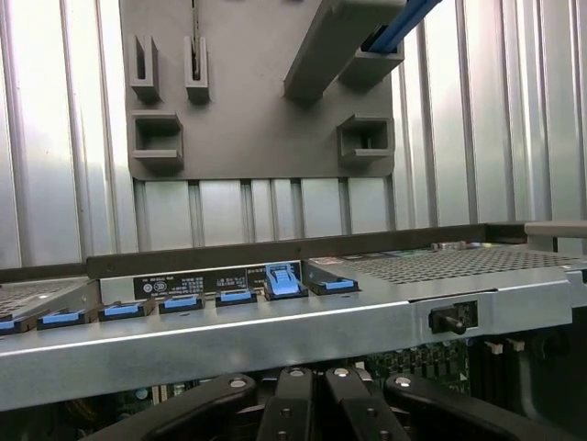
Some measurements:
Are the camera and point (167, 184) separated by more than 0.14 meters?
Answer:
Yes
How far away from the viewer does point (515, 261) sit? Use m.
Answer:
Around 0.192 meters.
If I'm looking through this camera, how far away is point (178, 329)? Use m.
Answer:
Around 0.113 meters.
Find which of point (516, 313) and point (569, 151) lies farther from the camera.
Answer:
I'd go with point (569, 151).
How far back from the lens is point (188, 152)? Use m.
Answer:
0.273 meters or so.
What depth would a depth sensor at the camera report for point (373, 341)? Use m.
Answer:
About 0.123 meters from the camera.
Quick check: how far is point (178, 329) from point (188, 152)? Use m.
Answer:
Best guess: 0.188 meters.
